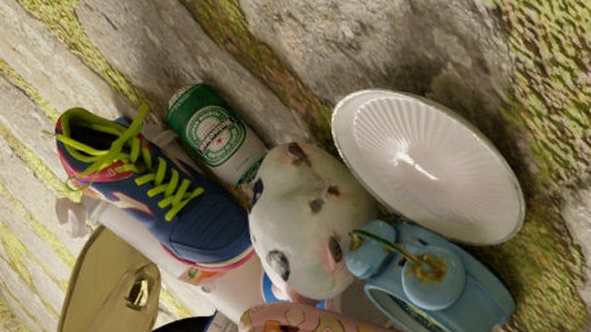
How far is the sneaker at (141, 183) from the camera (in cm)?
109.5
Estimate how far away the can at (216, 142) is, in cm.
109.9
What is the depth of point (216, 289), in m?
1.192
